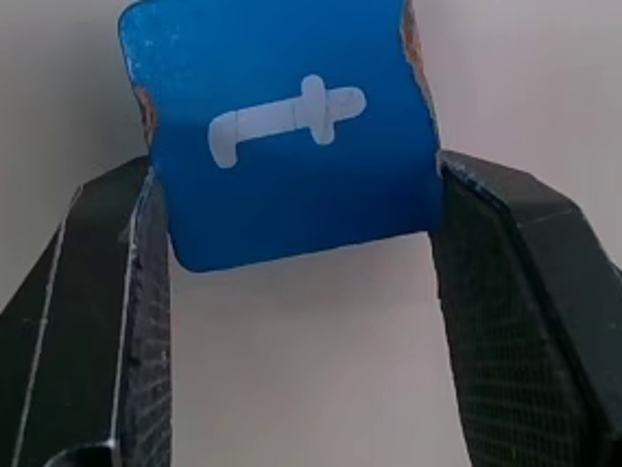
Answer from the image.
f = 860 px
> How far back from the lens is the spot at x=252, y=273?
A. 171 mm
B. 272 mm
C. 108 mm
C
> What distance separates the spot at x=90, y=197 from the camera?
A. 84 mm
B. 180 mm
A
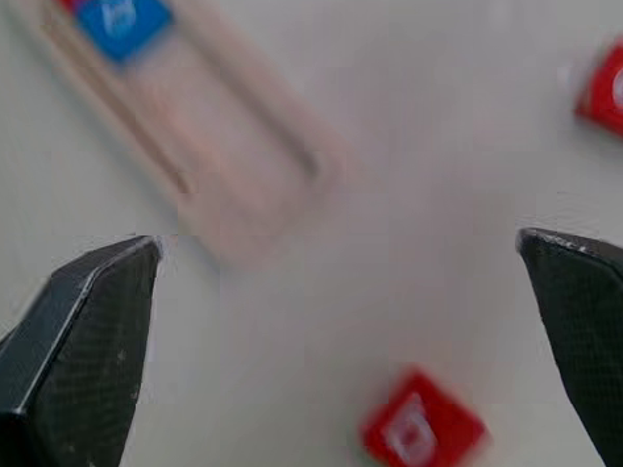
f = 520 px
> How far back from the lens is the spot at x=214, y=66?
A. 206 mm
B. 770 mm
C. 398 mm
D. 106 mm
A
> What distance separates the spot at x=528, y=259 from the camera?
A. 103 mm
B. 48 mm
A
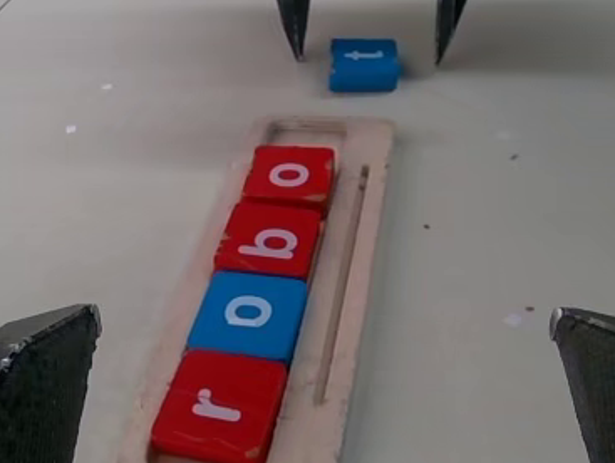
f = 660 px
> How far back from the lens is the spot at x=191, y=368?
A. 182 mm
B. 89 mm
A
> What distance separates the spot at x=12, y=203 from the camera?
A. 245 mm
B. 533 mm
C. 1161 mm
A
